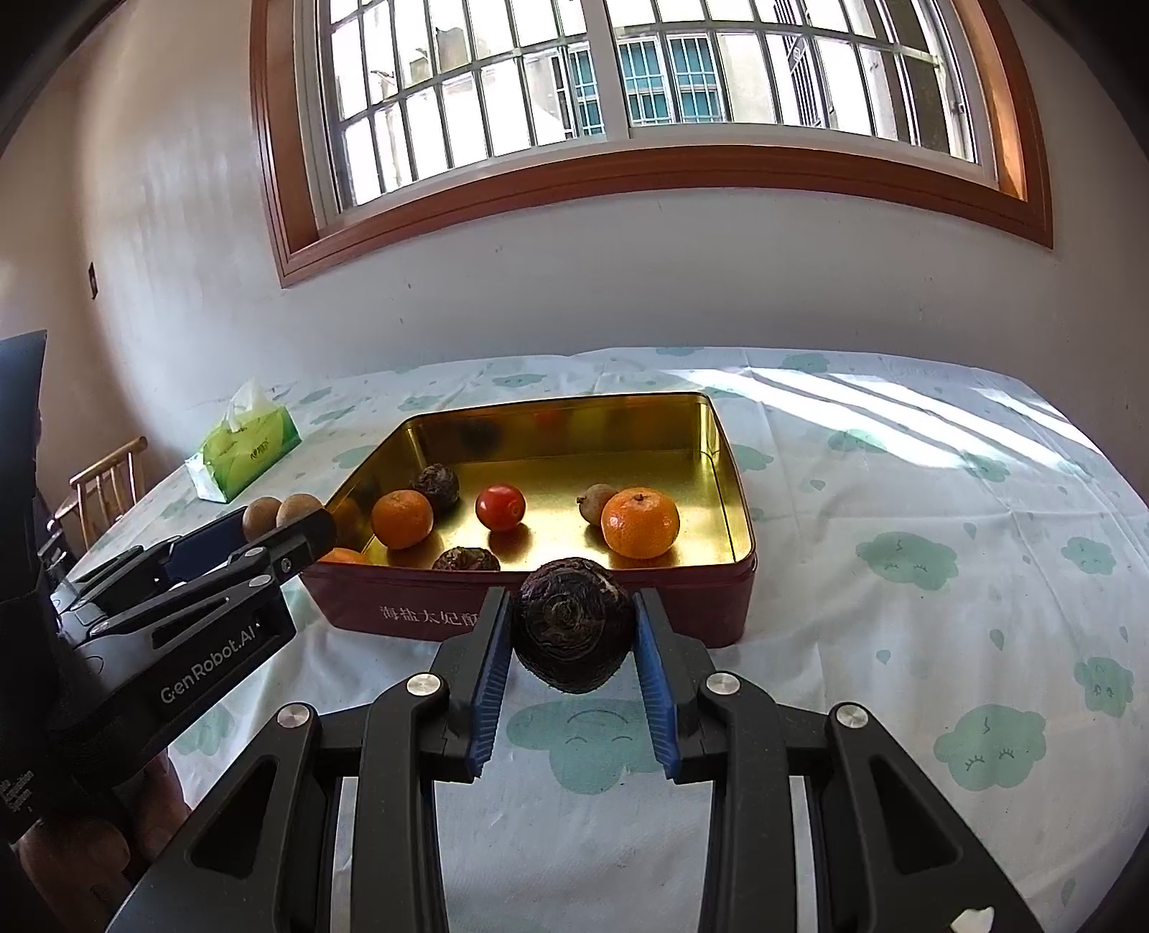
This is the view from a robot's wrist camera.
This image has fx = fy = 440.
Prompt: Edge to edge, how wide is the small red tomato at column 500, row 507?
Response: 3.1 cm

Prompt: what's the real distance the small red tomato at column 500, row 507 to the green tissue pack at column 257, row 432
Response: 35.9 cm

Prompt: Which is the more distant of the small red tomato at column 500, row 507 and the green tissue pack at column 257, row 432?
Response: The green tissue pack

